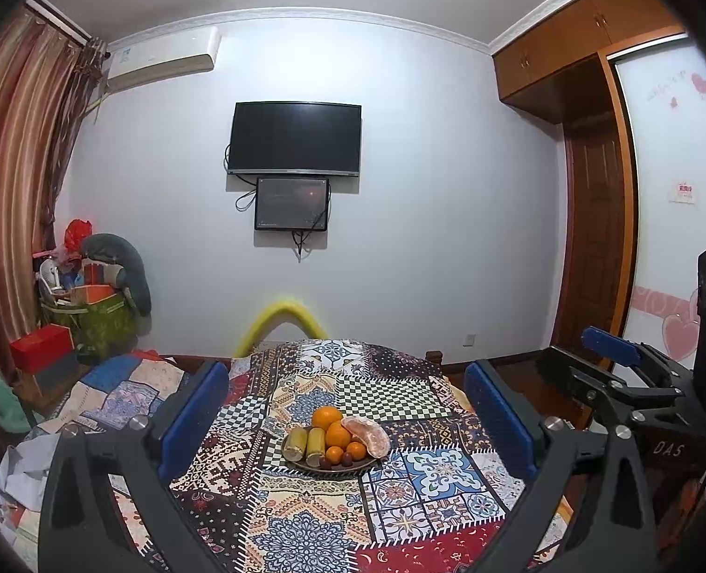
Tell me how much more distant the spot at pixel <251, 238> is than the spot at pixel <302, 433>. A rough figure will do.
The distance from the camera to the spot at pixel <251, 238> exceeds that to the spot at pixel <302, 433> by 1.0m.

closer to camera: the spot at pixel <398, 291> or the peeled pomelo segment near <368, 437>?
Between the spot at pixel <398, 291> and the peeled pomelo segment near <368, 437>, the one that comes first in depth is the peeled pomelo segment near <368, 437>.

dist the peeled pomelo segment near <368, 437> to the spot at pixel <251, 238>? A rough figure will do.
The distance separating the peeled pomelo segment near <368, 437> and the spot at pixel <251, 238> is roughly 1.3m.

